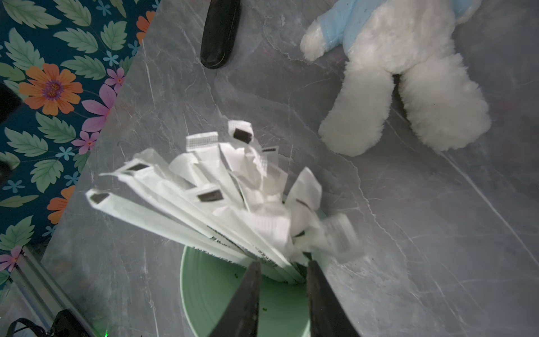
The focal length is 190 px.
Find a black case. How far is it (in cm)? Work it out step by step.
Position in the image: (223, 32)
Edge pixels: (203, 30), (235, 36)
Apparent span = sqrt((235 - 203)^2 + (36 - 30)^2) = 33 px
Physical span: about 6.0 cm
Depth = focal length * physical span / apparent span = 190 * 6.0 / 33 = 34.5 cm
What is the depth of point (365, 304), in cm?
23.0
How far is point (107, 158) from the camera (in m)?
0.431
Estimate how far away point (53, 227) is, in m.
0.497
